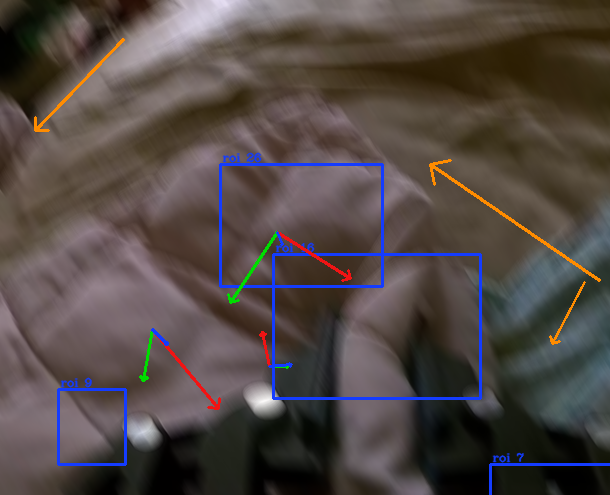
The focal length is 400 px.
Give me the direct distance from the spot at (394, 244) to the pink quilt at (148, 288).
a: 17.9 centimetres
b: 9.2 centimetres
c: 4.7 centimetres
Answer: b
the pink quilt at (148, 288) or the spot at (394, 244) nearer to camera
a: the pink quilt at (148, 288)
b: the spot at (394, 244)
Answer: b
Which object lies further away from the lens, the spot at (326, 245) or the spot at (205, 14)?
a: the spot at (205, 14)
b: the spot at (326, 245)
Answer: a
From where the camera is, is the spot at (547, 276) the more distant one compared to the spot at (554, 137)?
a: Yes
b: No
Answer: b
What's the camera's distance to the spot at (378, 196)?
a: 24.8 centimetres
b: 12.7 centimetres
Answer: b
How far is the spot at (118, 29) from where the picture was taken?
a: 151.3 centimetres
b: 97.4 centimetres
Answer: a
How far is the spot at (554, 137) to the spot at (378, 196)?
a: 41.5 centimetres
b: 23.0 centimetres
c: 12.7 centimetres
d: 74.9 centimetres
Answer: c
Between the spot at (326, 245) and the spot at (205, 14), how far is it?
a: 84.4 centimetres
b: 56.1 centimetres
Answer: a
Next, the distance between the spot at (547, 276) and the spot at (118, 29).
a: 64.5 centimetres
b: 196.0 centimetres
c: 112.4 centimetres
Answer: b
